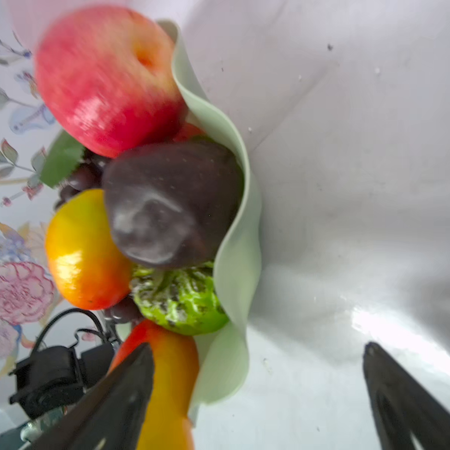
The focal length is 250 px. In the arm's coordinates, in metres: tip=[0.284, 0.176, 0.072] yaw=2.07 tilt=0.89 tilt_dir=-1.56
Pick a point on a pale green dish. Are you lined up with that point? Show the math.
Pale green dish: pixel (224, 374)
Going straight down, the gripper lands at: (334, 306)
Error right in the image ≈ -0.021 m
Error up in the image ≈ -0.017 m
Image right, in the arm's axes = (cos(yaw), sin(yaw)) = (cos(2.07), sin(2.07)) = (-0.479, 0.878)
Image up, in the arm's axes = (-sin(yaw), cos(yaw)) = (-0.878, -0.479)
Move = error right × image right + error up × image up = -0.021 × (-0.479, 0.878) + (-0.017) × (-0.878, -0.479) = (0.025, -0.010) m
Target = tip + move = (0.284, 0.176) + (0.025, -0.010) = (0.309, 0.166) m
Length of the move = √(0.025² + (-0.010)²) = 0.027 m
Lined up (within 0.02 m)? 0.027 ≥ 0.02, so no
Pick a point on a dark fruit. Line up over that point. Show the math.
Dark fruit: pixel (171, 185)
Going straight down, the gripper lands at: (334, 306)
Error right in the image ≈ -0.021 m
Error up in the image ≈ 0.060 m
Image right, in the arm's axes = (cos(yaw), sin(yaw)) = (cos(2.07), sin(2.07)) = (-0.479, 0.878)
Image up, in the arm's axes = (-sin(yaw), cos(yaw)) = (-0.878, -0.479)
Move = error right × image right + error up × image up = -0.021 × (-0.479, 0.878) + 0.060 × (-0.878, -0.479) = (-0.043, -0.047) m
Target = tip + move = (0.284, 0.176) + (-0.043, -0.047) = (0.241, 0.129) m
Length of the move = √((-0.043)² + (-0.047)²) = 0.064 m
Lined up before the move (within 0.02 m)? 0.064 ≥ 0.02, so no
